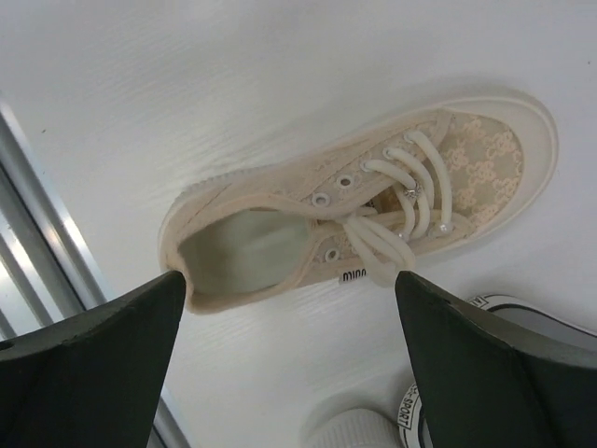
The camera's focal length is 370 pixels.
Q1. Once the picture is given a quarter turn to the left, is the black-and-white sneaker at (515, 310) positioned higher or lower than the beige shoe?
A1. higher

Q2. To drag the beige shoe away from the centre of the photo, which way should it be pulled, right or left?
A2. right

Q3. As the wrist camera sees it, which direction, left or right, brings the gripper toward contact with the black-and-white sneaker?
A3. right

